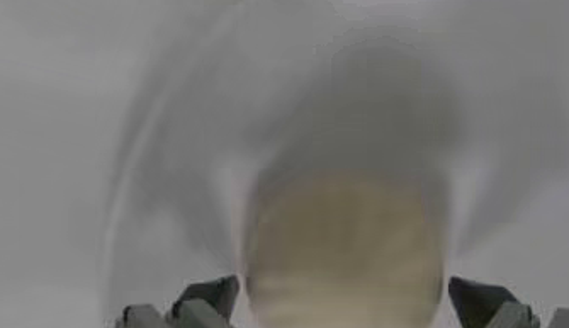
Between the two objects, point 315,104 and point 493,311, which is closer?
point 493,311

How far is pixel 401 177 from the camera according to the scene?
24.3cm

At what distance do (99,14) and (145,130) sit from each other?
5.8 cm

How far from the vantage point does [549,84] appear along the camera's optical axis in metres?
0.24

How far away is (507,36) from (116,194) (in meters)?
0.18

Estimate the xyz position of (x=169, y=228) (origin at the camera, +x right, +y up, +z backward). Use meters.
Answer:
(-0.047, -0.027, -0.234)

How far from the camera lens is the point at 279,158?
0.24m

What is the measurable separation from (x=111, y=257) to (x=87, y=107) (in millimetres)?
65

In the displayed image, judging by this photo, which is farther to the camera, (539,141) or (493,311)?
(539,141)

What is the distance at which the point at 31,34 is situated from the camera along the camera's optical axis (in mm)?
241

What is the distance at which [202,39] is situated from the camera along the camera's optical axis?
0.790 ft

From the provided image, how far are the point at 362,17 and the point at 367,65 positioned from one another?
20 mm

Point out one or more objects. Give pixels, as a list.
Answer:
- cream-white dome-shaped bun (338,254)

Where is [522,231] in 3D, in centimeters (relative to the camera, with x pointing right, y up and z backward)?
(10.8, -3.1, -24.5)

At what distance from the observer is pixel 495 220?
245 millimetres

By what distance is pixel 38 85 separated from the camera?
0.24 meters

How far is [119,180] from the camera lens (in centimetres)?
24.5
